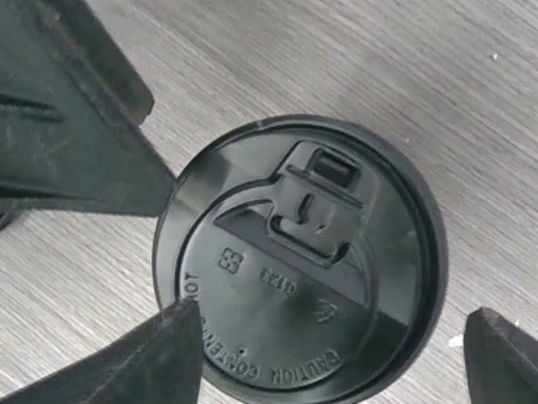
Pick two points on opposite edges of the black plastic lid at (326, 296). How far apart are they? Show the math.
Real size ≈ 8.6 cm
Edge pixels: (224, 135), (383, 387)
Apparent size = √((383 − 224)² + (387 − 135)²) = 298 px
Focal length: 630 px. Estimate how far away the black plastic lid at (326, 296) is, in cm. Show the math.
Distance = focal length × real size ÷ apparent size = 630 × 8.6 ÷ 298 = 18.2 cm
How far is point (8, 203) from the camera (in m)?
0.14
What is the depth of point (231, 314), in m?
0.18
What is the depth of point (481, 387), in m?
0.12
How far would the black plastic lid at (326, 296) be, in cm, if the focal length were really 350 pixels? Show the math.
Distance = focal length × real size ÷ apparent size = 350 × 8.6 ÷ 298 = 10.1 cm
